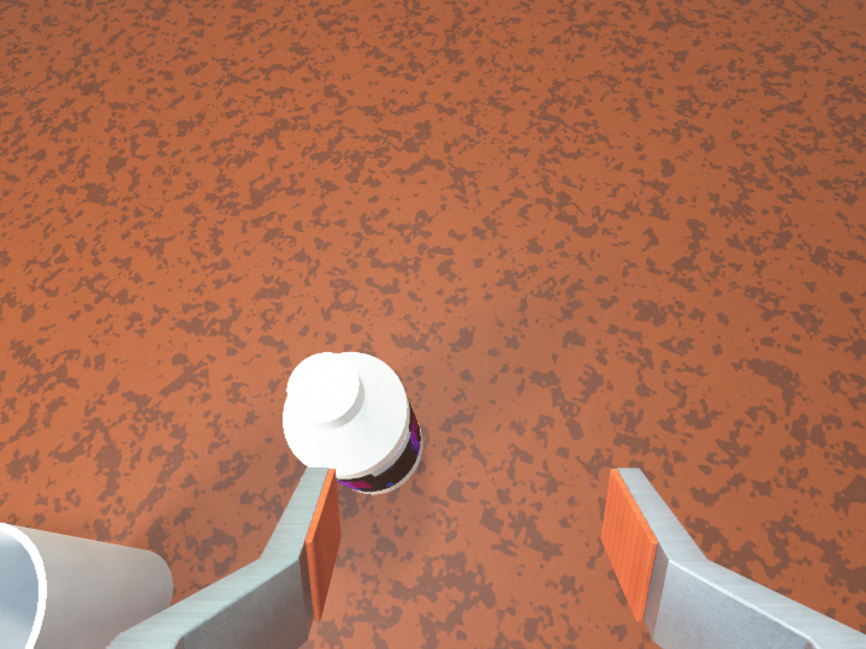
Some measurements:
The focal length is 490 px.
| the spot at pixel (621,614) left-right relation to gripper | right |
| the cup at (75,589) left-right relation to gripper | left |
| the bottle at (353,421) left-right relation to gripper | left |
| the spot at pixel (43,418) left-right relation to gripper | left |
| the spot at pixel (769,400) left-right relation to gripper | right |
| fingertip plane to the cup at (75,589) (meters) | 0.052 |
